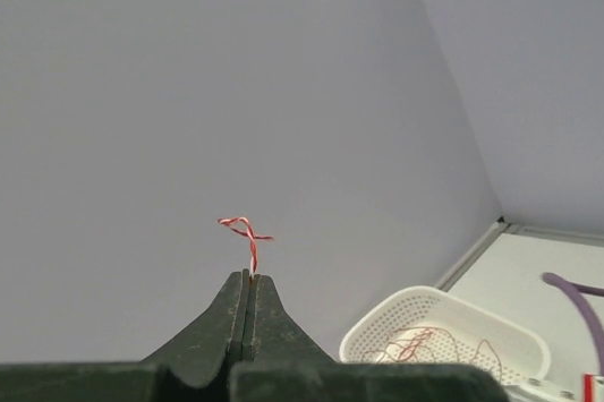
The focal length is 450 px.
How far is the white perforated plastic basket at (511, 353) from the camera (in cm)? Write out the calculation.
True size ~ 33.8 cm
Edge pixels: (360, 320), (546, 347)
Apparent size = sqrt((546 - 360)**2 + (347 - 320)**2) = 188 px
Distance = focal length * true size / apparent size = 450 * 33.8 / 188 = 80.9 cm
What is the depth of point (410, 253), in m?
0.974
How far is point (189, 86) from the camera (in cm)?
67.7
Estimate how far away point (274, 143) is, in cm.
76.7
